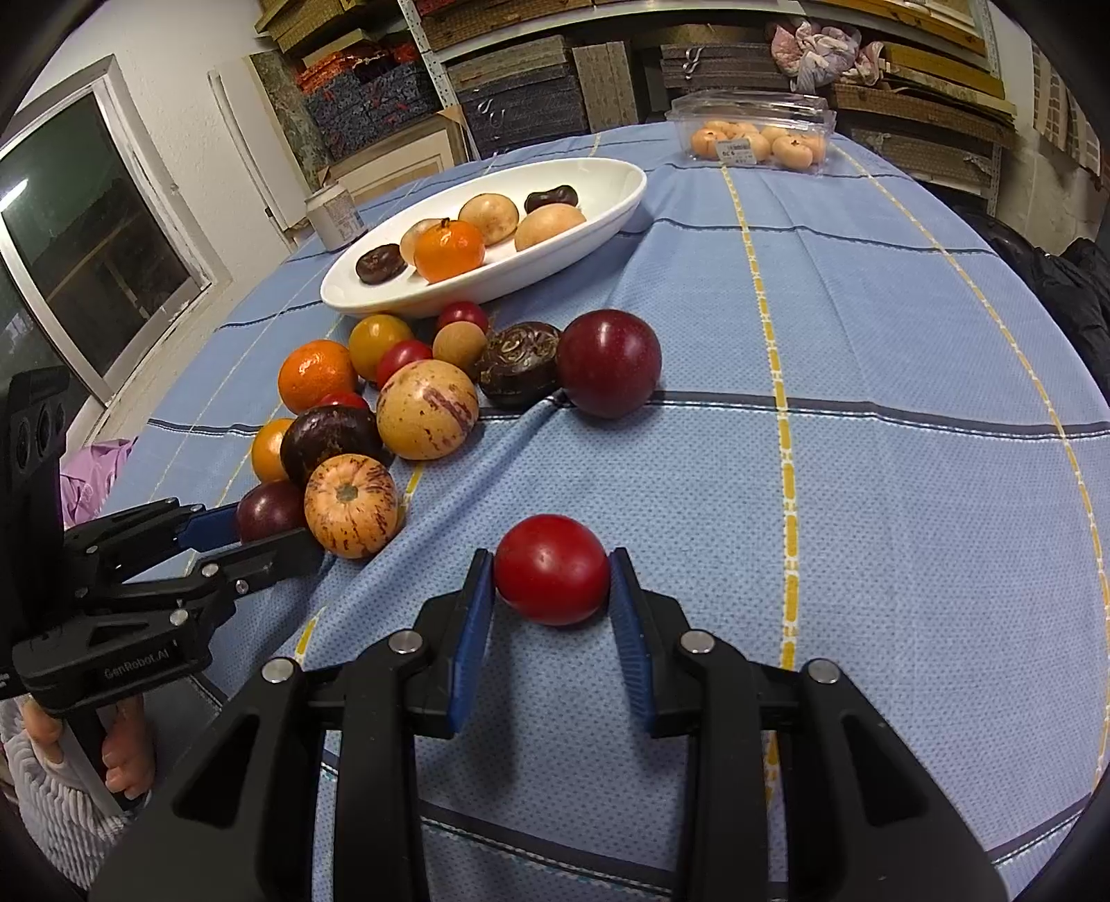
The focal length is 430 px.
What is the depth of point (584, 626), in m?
0.121
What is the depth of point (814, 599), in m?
0.103
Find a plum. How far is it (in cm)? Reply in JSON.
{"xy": [268, 511], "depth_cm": 14.4}
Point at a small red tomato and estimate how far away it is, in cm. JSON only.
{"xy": [552, 569], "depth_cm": 10.5}
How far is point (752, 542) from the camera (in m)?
0.121
